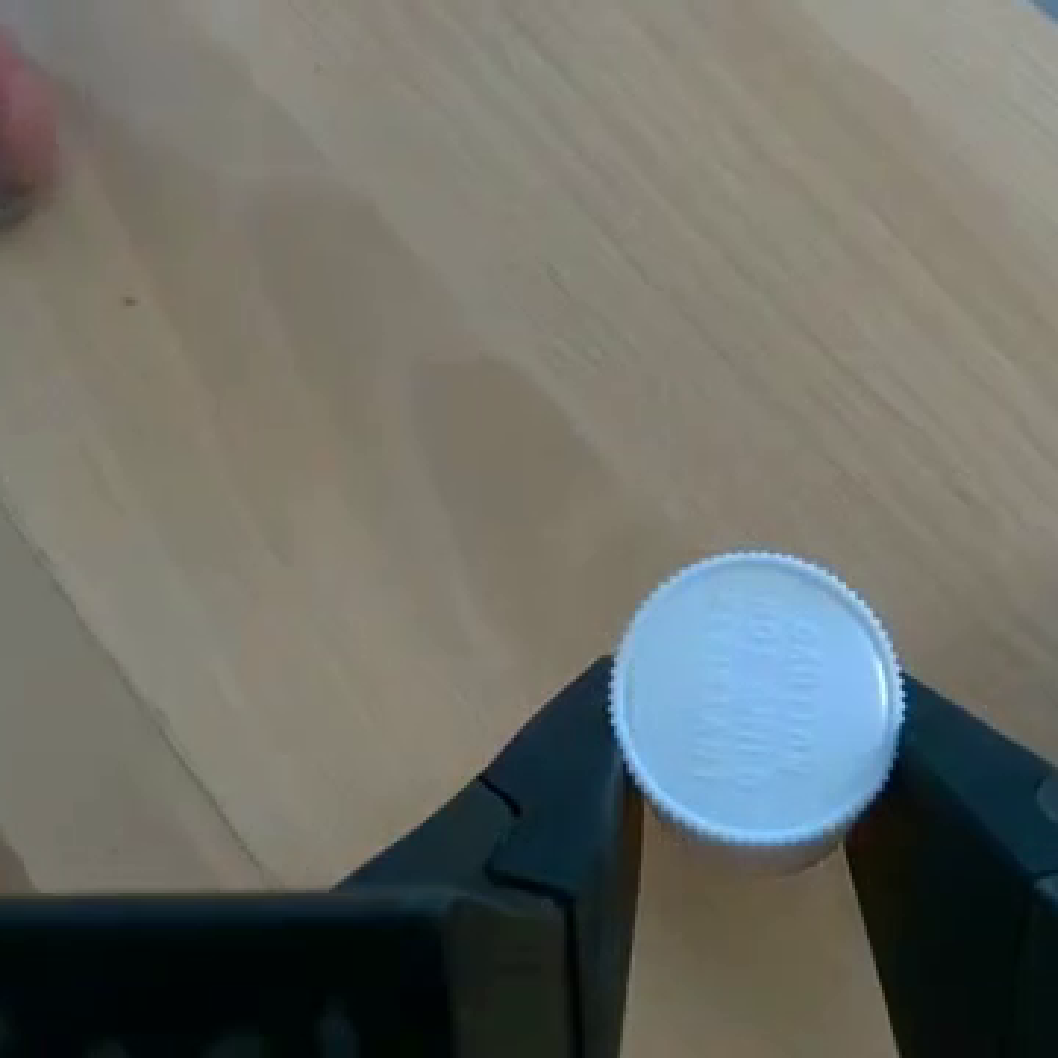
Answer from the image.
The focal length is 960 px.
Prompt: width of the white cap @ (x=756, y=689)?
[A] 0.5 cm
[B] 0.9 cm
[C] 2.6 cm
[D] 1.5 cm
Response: C

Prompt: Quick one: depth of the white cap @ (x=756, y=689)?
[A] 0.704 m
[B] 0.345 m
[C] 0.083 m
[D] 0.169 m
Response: C

